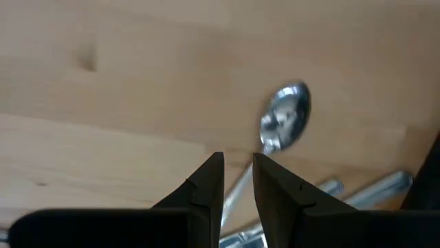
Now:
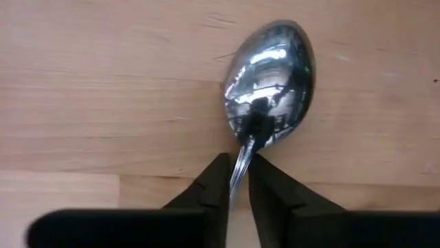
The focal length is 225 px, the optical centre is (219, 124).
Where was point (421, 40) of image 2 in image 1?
[392, 83]
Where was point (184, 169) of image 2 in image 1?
[244, 136]
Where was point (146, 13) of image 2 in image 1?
[238, 49]
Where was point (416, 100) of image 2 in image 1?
[379, 116]
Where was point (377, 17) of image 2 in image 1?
[371, 66]
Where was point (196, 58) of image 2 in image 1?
[261, 78]
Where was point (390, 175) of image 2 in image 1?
[353, 154]
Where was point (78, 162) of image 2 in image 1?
[189, 126]
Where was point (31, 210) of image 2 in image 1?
[163, 146]
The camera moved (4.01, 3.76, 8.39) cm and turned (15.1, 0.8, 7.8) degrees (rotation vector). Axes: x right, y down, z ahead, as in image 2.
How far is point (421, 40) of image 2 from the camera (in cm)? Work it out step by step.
Match in image 1: (392, 83)
Lens distortion: small
With the camera's turn undone = (392, 83) rotated by (-15.1, -0.8, -7.8) degrees = (380, 121)
Parallax in y = 121 - 40 = 81 px
Pixels from centre = 121 - 124 = -3 px
Depth = (focal length * move down - pixels from centre * move ahead) / parallax = (225 * 3.76 - (-3) * 8.39) / 81 = (846 - (-25.17)) / 81 = 871.17 / 81 = 10.8 cm
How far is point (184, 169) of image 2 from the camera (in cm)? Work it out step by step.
Match in image 1: (244, 136)
Lens distortion: small
With the camera's turn undone = (244, 136) rotated by (-15.1, -0.8, -7.8) degrees = (248, 194)
Parallax in x = 248 - 184 = 64 px
Pixels from centre = 248 - 219 = 29 px
Depth = (focal length * move right - pixels from centre * move ahead) / parallax = (225 * 4.01 - 29 * 8.39) / 64 = (902.25 - 243.31) / 64 = 658.94 / 64 = 10.3 cm
